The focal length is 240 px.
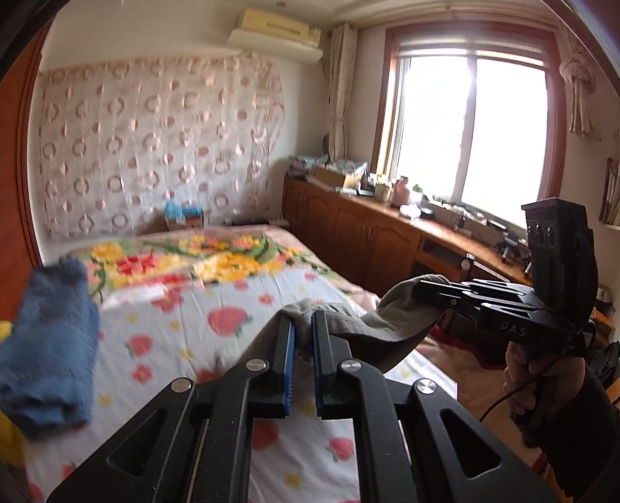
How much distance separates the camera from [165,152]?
1.533m

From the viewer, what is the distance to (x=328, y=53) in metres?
1.755

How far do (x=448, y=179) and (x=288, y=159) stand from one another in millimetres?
1386

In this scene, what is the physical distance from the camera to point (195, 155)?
1684 mm

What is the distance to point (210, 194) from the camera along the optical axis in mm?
1876

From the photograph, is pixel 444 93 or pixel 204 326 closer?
pixel 204 326

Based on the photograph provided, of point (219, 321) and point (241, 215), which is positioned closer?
point (219, 321)

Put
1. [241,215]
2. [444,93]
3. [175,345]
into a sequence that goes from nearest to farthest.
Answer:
1. [175,345]
2. [444,93]
3. [241,215]

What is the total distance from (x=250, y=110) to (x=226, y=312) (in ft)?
6.201

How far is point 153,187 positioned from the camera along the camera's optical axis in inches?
62.32

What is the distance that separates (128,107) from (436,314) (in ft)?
6.847

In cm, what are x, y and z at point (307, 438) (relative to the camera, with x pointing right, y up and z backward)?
(-0.2, -22.0, -22.3)

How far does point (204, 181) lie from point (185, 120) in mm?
546

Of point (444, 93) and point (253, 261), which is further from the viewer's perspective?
point (444, 93)

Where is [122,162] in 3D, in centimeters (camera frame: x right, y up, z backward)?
(-140.4, 68.9, -134.3)

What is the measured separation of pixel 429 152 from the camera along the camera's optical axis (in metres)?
1.503

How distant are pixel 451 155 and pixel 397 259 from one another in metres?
0.842

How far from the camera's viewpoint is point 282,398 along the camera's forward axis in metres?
0.063

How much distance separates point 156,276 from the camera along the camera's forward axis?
87.1 cm

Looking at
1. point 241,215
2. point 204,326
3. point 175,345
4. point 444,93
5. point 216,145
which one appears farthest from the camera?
point 241,215

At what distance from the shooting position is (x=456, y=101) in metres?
1.223

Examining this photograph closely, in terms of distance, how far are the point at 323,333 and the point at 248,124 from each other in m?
2.087

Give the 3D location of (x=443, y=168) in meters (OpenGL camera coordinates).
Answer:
(0.933, 0.582, -1.448)
